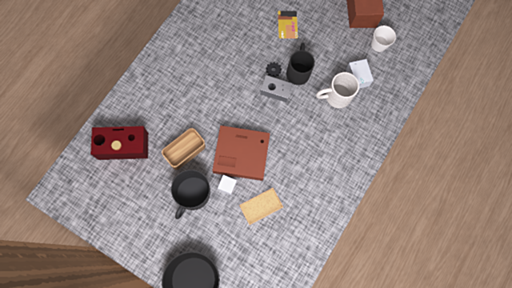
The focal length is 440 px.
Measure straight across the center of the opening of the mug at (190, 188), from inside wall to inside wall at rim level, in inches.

3.5

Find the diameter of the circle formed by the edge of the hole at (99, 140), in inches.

1.1

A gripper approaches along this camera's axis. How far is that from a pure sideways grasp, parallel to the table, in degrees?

75

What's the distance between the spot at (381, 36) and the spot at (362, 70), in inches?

5.6

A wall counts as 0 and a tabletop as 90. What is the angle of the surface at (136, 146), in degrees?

90

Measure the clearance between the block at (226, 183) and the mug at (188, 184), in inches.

0.7

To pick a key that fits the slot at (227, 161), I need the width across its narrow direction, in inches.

1.0

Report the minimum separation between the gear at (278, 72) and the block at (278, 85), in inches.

0.5

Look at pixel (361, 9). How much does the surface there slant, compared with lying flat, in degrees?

0

